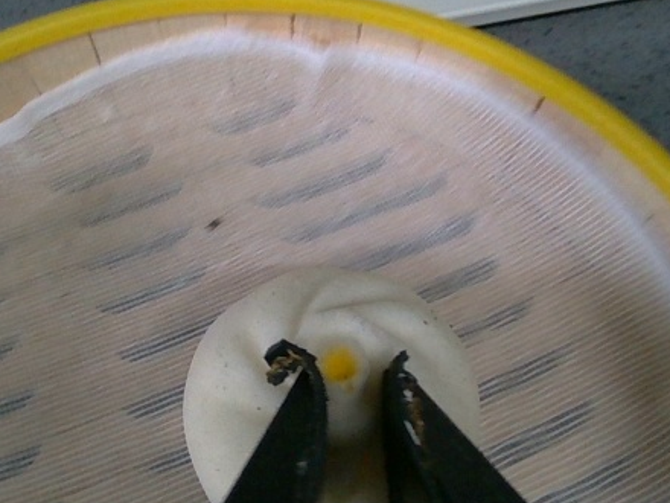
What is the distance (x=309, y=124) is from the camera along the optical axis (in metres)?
0.17

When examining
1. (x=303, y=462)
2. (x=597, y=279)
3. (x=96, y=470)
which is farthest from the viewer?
(x=597, y=279)

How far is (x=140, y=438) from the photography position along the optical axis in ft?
0.43

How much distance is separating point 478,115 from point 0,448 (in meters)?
0.14

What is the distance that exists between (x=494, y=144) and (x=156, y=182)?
0.09 m

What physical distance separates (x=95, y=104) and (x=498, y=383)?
0.13 meters

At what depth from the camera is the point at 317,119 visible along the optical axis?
0.17 meters

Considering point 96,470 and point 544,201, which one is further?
point 544,201

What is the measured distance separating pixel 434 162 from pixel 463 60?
0.091 ft

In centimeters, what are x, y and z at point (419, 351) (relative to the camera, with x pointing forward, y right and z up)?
(10.0, 1.4, -1.6)

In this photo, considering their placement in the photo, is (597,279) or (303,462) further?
(597,279)

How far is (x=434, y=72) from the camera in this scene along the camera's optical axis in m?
0.16

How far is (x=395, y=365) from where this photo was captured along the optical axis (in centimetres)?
9.6

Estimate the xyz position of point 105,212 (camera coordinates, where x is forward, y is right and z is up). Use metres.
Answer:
(0.158, -0.061, 0.010)

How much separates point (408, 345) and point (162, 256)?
0.263 feet

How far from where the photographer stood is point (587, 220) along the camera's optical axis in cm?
15.1

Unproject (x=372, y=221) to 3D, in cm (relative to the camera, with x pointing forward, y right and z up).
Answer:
(16.4, 1.0, 0.8)

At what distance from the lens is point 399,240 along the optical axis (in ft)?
0.53

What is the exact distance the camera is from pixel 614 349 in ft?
0.47

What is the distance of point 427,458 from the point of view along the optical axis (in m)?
0.07

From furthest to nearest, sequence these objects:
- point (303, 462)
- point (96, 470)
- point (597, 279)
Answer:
point (597, 279), point (96, 470), point (303, 462)

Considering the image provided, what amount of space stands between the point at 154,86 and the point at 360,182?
0.203ft

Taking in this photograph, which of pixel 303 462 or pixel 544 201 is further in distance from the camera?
pixel 544 201
